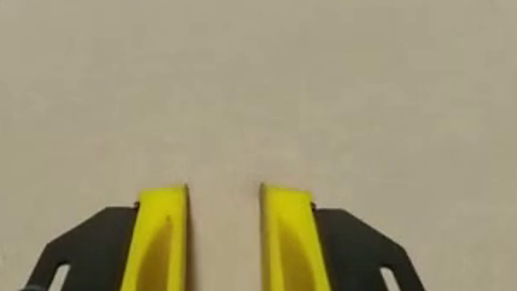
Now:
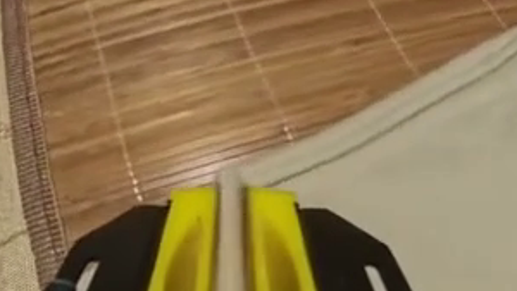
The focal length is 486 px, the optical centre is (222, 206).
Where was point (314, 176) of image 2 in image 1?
out of view
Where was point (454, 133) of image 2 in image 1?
out of view
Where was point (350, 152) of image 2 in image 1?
out of view
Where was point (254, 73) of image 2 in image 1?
out of view
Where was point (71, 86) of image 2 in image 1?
out of view
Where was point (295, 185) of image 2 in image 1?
out of view
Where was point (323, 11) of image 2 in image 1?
out of view
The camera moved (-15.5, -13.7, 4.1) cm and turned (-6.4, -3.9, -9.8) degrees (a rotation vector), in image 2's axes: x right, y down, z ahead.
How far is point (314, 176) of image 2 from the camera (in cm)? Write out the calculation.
In image 1: out of view, so can't triangulate
Estimated depth ≈ 19.6 cm
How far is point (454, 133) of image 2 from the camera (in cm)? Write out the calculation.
In image 1: out of view, so can't triangulate
Estimated depth ≈ 20.0 cm
